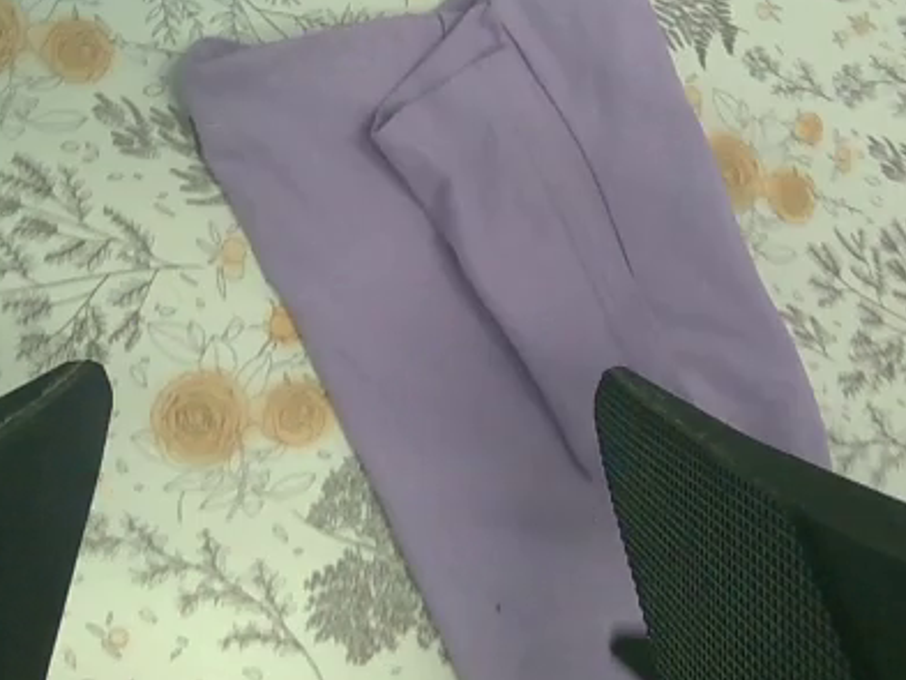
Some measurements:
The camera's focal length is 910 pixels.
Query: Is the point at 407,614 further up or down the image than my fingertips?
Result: down
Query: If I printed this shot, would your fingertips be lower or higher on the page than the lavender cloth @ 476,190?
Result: lower
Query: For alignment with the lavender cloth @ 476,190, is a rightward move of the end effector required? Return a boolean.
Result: true
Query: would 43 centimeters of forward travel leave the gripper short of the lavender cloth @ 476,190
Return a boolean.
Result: false
